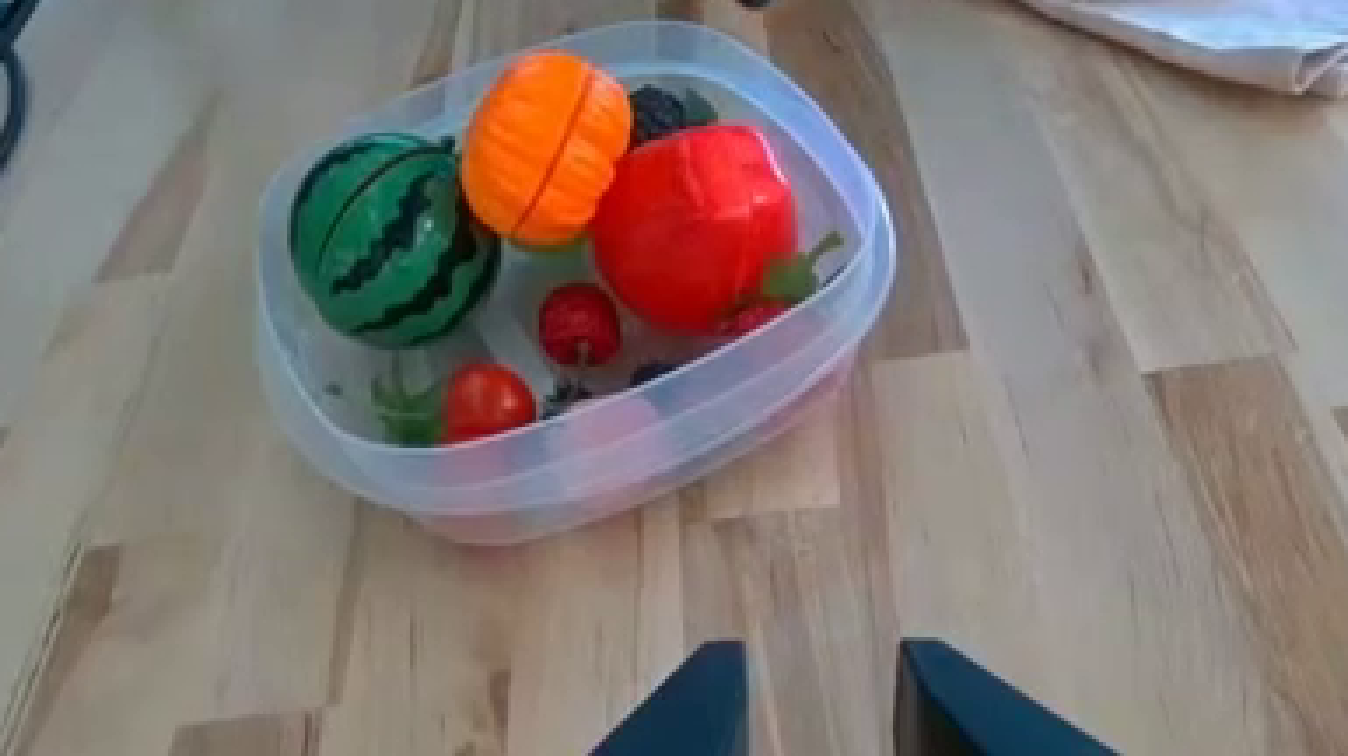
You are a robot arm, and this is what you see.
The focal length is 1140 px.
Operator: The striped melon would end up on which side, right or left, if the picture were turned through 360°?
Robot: left
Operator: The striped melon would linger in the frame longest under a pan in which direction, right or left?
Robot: left
